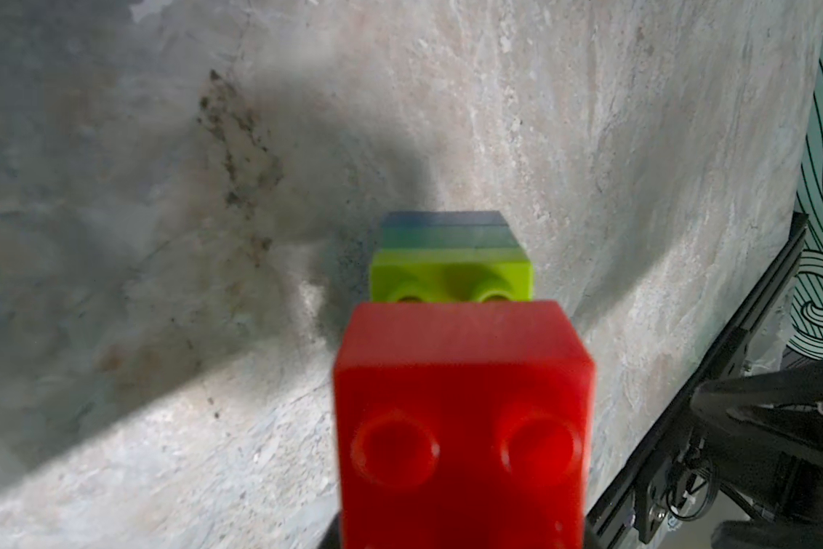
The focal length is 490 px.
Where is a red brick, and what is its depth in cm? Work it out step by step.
Location: (462, 451)
Edge pixels: (342, 491), (582, 491)
Size in the image = 582 - 342 = 240 px
Actual size: about 3.2 cm
Distance = focal length * actual size / size in the image = 490 * 3.2 / 240 = 6.5 cm
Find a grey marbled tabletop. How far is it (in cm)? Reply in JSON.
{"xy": [69, 112], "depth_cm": 8.6}
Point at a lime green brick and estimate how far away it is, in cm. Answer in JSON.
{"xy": [451, 277], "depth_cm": 11.3}
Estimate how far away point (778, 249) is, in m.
0.489
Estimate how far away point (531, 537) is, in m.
0.067
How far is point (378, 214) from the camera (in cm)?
13.6
